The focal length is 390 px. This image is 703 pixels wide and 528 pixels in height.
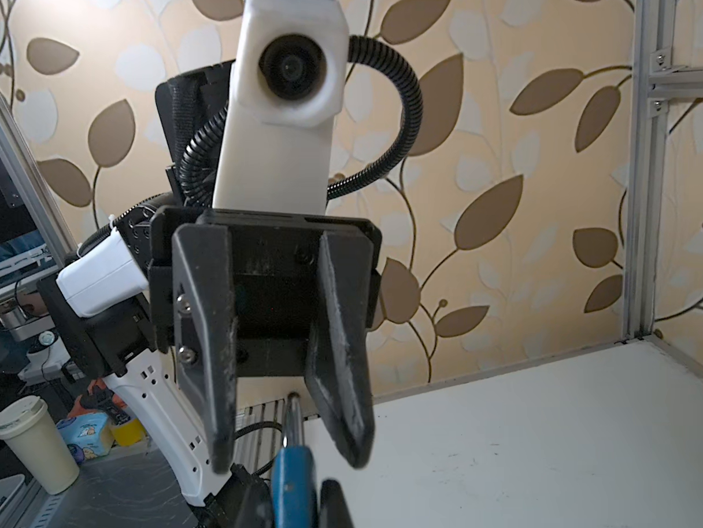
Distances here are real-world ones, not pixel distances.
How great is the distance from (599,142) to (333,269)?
2.491 feet

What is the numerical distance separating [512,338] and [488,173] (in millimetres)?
333

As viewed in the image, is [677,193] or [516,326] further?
[516,326]

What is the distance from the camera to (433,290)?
0.803 meters

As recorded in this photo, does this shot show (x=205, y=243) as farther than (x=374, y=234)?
No

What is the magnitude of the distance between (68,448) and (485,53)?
1065 mm

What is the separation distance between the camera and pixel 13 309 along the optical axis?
2.369 feet

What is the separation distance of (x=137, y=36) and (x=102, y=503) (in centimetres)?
79.1

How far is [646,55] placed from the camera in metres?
0.688

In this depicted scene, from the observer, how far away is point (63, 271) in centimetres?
36.5

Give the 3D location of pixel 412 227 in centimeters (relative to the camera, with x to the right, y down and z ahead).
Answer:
(10.8, -6.2, 75.3)

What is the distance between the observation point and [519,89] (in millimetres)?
699

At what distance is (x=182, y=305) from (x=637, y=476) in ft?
2.196

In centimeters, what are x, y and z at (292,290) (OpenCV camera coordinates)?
(-2.8, 1.2, 17.6)

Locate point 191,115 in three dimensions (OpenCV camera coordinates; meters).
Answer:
(-0.093, -0.080, 0.218)

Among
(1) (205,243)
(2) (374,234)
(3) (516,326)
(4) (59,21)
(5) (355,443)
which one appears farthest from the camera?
(3) (516,326)

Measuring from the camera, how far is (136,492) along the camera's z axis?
0.683m

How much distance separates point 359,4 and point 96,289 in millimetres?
545

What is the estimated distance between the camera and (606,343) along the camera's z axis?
89.0 cm

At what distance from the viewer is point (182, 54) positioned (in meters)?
0.611

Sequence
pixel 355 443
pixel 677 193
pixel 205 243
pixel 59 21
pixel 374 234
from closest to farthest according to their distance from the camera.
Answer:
pixel 355 443 < pixel 205 243 < pixel 374 234 < pixel 59 21 < pixel 677 193

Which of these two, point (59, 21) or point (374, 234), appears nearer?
point (374, 234)

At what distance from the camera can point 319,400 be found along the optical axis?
152 mm
